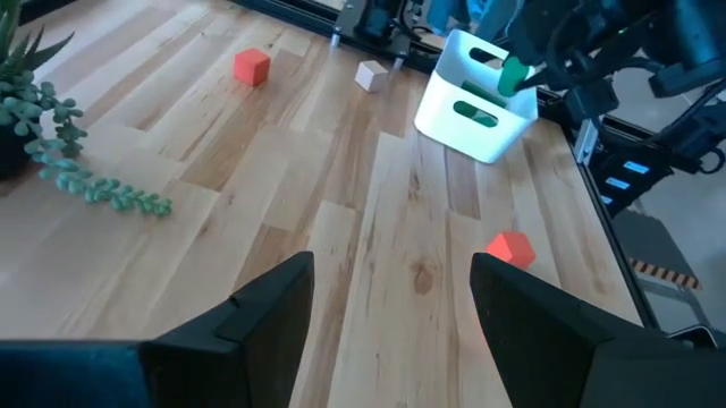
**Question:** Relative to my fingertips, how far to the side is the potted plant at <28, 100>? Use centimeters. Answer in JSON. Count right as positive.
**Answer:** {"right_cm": -24.9}

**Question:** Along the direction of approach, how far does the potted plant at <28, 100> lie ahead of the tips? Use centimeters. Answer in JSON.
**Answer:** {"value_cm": 17.1}

